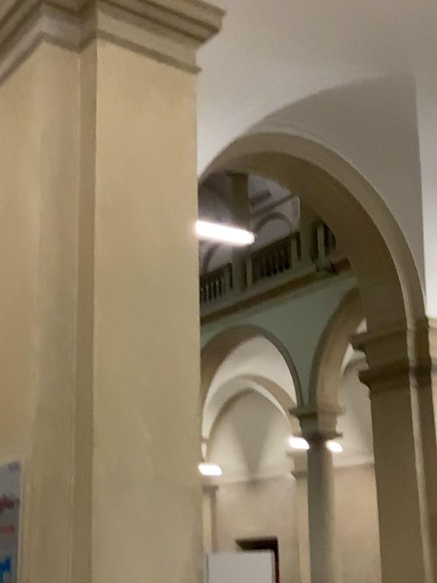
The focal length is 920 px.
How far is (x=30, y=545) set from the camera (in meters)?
3.57

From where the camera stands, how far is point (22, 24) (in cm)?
433

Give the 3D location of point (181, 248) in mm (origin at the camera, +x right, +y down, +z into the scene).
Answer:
(-160, -186, 4052)

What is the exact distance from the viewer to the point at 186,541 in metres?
3.68

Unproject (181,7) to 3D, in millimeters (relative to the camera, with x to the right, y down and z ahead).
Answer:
(-171, -1311, 4368)

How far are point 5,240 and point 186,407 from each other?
1135mm

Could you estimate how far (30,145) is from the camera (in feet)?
13.7

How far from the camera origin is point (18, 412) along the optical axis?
3.79m

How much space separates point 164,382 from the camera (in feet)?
12.6

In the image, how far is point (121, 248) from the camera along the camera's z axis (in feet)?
12.8

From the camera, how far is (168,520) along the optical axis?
12.0ft

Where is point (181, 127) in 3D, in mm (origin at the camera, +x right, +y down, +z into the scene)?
(-167, -739, 4245)

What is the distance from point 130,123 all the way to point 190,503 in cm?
167

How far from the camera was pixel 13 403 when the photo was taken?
382 centimetres
